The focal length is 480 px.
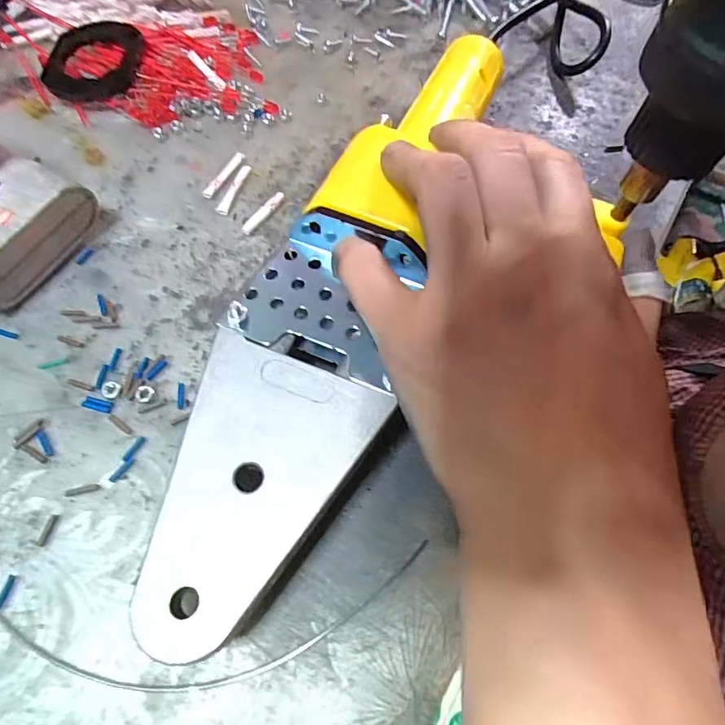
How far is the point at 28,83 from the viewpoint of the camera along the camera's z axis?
0.262 metres

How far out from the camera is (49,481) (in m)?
0.170

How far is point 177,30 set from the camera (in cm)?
28.2

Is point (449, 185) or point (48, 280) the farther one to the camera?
point (48, 280)

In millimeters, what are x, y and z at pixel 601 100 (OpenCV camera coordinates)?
(141, -154, 281)

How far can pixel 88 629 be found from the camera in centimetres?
15.1

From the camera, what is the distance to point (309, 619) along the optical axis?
15.5 centimetres

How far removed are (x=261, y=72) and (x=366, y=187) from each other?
0.159m

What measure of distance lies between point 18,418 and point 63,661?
0.086m

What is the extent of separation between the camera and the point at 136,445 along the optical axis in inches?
6.95

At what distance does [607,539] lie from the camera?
112 mm

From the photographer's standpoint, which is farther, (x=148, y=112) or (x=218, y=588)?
(x=148, y=112)

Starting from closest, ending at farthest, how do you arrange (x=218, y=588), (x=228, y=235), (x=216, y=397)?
(x=218, y=588), (x=216, y=397), (x=228, y=235)

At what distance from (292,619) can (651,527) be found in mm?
109

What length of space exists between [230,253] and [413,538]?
0.477 ft

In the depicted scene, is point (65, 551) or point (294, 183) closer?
point (65, 551)

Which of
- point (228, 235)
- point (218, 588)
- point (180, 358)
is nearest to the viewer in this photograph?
point (218, 588)

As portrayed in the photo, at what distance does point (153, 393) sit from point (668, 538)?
0.173 metres

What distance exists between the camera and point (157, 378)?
0.621 ft

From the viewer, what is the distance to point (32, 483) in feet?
0.555

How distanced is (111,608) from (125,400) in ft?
0.236

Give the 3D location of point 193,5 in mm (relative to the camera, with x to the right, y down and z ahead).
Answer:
(-107, -227, 302)

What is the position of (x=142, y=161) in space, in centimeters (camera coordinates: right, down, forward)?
(-11.2, -10.2, 24.2)
